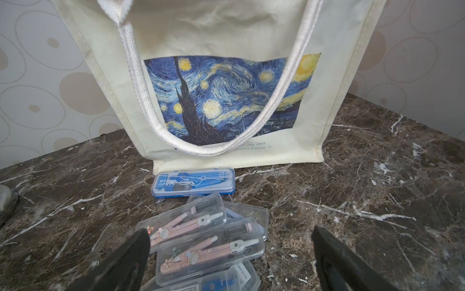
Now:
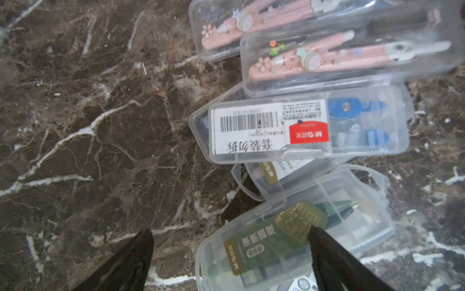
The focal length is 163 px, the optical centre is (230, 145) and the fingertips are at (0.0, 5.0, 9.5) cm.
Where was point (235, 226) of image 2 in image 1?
out of view
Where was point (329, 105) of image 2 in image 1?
[202, 287]
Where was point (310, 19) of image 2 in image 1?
[197, 229]
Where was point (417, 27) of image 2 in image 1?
[243, 232]
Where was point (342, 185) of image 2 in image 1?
out of view
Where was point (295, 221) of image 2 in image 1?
out of view
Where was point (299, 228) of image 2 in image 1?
out of view
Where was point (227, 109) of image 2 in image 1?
out of view
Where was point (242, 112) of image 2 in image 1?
out of view
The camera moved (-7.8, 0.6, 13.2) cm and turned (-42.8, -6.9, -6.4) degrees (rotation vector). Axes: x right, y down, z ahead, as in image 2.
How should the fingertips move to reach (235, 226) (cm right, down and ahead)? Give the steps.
Match in image 1: out of view, so can't triangulate
Estimated depth ≈ 12.2 cm
Right of the camera ≈ 0.3 cm
Down from the camera ≈ 5.7 cm
Offset = (right, down, depth) − fingertips = (0.3, 5.7, 12.2) − (0.0, 5.0, 9.5) = (0.3, 0.7, 2.7) cm
Between the fingers? no
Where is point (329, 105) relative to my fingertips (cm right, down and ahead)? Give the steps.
Match in image 1: (202, 287)
Lens distortion: small
Corrected for the turn = (202, 287) rotated by (42.8, 6.9, 6.4) degrees = (221, 138)
Shift in x = 221 − 329 = -108 px
Pixels from centre = 221 − 230 = -9 px
Depth = (focal length × move right − pixels from centre × move ahead) ÷ shift = (163 × (-7.8) − (-9) × 13.2) ÷ (-108) = (-1271.4 − (-118.8)) ÷ (-108) = -1152.6 ÷ (-108) = 10.7 cm
Right of the camera ≈ 6.5 cm
Down from the camera ≈ -2.4 cm
Offset = (right, down, depth) − fingertips = (6.5, -2.4, 10.7) − (0.0, 5.0, 9.5) = (6.5, -7.4, 1.2) cm
Between the fingers? no
